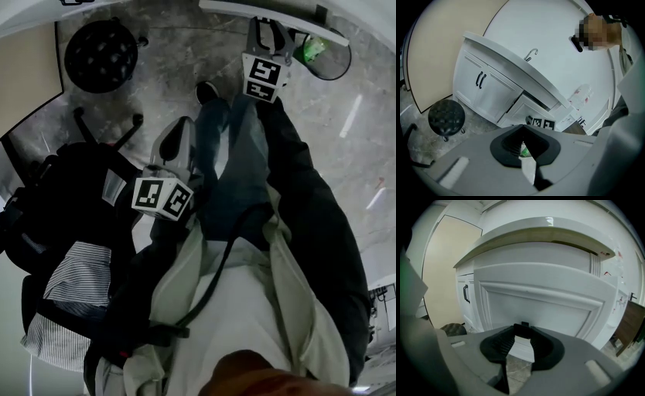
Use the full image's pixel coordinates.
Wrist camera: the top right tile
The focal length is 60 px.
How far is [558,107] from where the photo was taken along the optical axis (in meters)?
0.44

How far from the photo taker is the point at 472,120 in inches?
21.06

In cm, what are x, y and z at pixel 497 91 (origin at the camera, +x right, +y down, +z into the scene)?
(-18.2, -4.3, 39.7)

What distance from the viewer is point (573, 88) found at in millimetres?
793

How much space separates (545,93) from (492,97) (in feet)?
1.30

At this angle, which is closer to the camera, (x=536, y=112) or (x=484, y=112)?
(x=536, y=112)

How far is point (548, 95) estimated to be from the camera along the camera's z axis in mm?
395

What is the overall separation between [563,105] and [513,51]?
82.2 centimetres

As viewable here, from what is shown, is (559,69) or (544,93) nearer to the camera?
(544,93)

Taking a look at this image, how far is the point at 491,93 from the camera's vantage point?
1.330ft

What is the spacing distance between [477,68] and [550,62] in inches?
32.62

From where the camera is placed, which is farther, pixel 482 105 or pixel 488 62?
pixel 482 105

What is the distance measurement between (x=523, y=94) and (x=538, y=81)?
0.13 metres

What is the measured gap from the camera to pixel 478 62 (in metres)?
0.30

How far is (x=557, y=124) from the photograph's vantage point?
2.596 feet

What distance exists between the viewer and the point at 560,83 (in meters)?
0.79

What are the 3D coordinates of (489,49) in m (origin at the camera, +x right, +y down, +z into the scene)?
(-0.201, -0.297, 0.269)
